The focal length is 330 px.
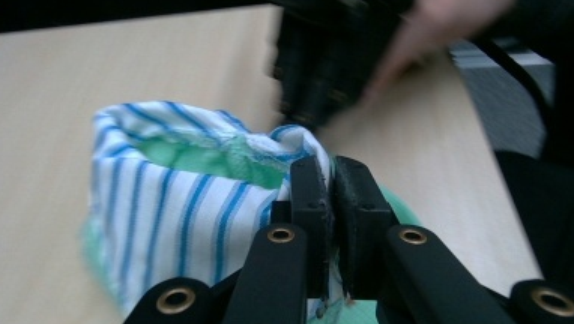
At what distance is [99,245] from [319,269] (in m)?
0.184

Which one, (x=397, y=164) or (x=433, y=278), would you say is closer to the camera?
(x=433, y=278)

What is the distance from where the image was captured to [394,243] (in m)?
0.066

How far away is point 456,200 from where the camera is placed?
19.2 centimetres

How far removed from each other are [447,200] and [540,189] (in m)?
0.155

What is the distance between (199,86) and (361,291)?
0.853ft

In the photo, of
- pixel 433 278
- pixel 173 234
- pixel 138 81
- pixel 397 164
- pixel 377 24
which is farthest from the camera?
pixel 138 81

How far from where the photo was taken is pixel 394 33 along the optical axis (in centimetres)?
16.8

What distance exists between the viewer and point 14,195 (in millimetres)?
249

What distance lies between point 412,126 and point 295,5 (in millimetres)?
133

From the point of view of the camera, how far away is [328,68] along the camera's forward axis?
173mm

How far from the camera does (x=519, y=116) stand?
1014mm

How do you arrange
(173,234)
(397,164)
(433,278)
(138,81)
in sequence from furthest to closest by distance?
(138,81) → (397,164) → (173,234) → (433,278)

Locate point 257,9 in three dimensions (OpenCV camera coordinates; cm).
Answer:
(-3.2, -16.9, 36.3)

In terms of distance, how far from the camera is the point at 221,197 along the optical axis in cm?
13.0

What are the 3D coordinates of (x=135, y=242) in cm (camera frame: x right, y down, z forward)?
(-7.7, 4.1, 16.7)

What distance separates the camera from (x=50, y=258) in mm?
211

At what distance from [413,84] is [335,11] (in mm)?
128

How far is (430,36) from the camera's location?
19.7 centimetres

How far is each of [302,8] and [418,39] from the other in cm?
8.9

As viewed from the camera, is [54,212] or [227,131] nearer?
[227,131]

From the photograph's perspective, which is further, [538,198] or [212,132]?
[538,198]

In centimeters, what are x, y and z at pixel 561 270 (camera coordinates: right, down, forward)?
(20.9, 8.3, 24.0)
